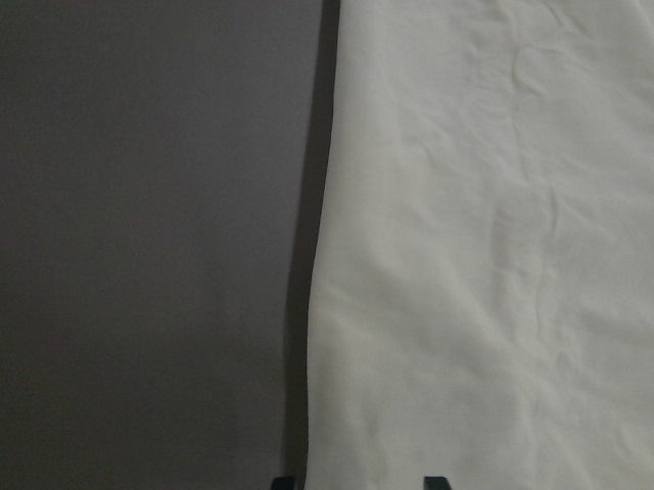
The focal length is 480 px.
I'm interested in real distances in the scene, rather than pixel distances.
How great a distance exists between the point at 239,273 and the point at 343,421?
7.0 centimetres

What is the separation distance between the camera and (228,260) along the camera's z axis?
0.183 meters

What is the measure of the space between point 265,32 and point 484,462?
20.4 centimetres

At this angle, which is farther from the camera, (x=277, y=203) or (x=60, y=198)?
(x=277, y=203)

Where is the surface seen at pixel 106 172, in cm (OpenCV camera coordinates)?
(-8.1, -2.8, 17.4)

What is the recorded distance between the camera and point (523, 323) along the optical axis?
216 millimetres

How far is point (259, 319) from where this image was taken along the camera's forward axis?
18.4 cm

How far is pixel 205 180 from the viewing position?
18.5 centimetres

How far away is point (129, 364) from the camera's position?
6.56 inches

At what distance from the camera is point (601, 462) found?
0.212m

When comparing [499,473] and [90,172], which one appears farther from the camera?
[499,473]

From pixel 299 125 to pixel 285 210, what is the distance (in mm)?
38

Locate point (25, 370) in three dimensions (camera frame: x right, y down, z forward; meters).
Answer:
(-0.100, 0.040, 0.156)

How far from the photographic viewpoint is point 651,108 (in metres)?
0.261

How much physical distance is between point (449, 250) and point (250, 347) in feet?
0.316

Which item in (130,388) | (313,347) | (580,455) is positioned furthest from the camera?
(580,455)

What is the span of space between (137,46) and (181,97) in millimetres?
25

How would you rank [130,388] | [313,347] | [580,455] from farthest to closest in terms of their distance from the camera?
[580,455], [313,347], [130,388]

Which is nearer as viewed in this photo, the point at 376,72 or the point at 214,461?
the point at 214,461

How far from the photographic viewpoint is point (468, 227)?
8.51 inches

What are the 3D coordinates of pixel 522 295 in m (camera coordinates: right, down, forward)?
(0.090, 0.022, 0.219)

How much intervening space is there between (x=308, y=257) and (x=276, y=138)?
0.052 metres

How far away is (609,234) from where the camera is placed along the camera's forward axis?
23.4cm
